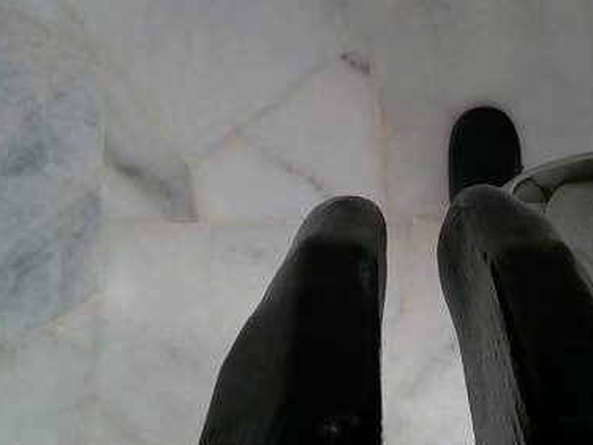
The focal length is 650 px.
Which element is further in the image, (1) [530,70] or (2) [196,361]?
(2) [196,361]

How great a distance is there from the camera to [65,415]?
29.60 inches

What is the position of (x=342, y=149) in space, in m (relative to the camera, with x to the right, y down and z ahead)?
(0.047, -0.075, 0.649)

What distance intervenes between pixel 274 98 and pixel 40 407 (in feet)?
1.412

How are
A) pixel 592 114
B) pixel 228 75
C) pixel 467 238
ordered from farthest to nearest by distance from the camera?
pixel 228 75, pixel 592 114, pixel 467 238

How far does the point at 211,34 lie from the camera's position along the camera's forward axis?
0.657 m

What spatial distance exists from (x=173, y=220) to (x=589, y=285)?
2.122 ft

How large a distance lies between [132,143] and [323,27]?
0.235 m

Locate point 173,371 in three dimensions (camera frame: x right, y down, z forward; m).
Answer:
(-0.131, 0.159, 0.721)

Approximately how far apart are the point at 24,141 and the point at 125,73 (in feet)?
0.443

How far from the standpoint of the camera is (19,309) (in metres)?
0.742

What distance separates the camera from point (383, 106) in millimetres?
634

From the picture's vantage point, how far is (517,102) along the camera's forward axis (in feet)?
1.998

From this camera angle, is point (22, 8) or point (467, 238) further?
point (22, 8)

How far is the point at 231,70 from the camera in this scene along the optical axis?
65.8 centimetres

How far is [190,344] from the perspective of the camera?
71.3 centimetres

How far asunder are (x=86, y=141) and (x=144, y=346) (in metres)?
0.227

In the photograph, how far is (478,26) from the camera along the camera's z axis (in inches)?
23.82

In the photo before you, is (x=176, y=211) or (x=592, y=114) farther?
(x=176, y=211)

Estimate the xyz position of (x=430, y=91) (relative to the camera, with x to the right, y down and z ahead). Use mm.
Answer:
(134, -131, 623)

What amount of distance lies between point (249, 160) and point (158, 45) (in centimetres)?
15.2

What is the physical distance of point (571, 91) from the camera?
0.599 metres

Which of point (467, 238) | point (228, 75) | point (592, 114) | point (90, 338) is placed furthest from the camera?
point (90, 338)
